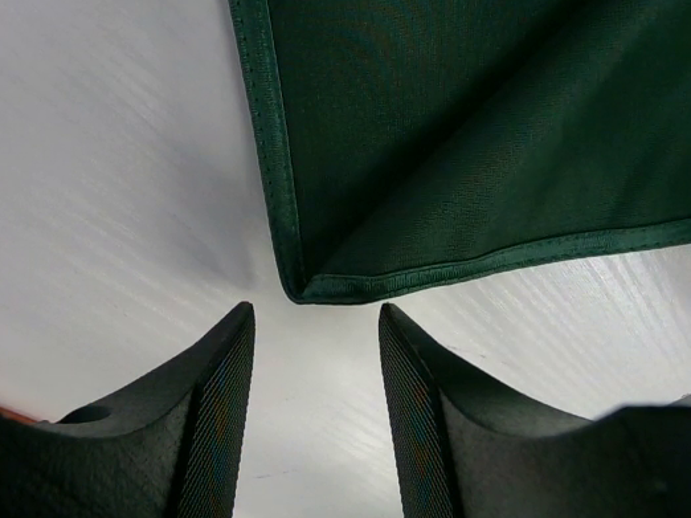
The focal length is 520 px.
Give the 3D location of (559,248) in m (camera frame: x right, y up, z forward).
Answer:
(0.062, 0.003, 0.153)

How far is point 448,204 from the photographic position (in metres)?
0.137

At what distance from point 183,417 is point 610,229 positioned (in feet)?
0.434

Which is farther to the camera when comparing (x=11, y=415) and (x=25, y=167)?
(x=11, y=415)

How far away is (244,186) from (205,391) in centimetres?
6.6

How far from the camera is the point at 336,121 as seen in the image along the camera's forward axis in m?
0.127

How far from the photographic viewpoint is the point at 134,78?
4.58 inches

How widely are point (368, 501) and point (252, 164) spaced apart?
174 millimetres

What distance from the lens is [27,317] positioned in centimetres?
15.3

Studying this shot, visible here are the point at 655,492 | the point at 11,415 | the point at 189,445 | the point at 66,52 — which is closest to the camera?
the point at 655,492

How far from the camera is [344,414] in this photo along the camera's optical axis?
0.649 ft

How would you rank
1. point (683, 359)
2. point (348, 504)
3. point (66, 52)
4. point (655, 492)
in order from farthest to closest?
point (348, 504)
point (683, 359)
point (66, 52)
point (655, 492)

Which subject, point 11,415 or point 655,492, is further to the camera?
point 11,415

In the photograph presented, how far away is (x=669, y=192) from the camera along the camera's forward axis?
15.1 centimetres

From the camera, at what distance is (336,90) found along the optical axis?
0.122 meters

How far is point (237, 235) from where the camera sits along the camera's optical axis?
14.5cm

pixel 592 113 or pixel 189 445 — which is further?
pixel 592 113

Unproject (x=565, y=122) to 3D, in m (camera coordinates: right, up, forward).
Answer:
(0.055, 0.034, 0.130)

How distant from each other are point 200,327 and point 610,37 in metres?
0.136

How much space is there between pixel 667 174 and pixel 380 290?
0.284ft

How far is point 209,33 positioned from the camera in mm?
113

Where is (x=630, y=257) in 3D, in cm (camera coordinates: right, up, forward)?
(9.1, 0.0, 16.8)

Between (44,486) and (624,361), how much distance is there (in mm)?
205
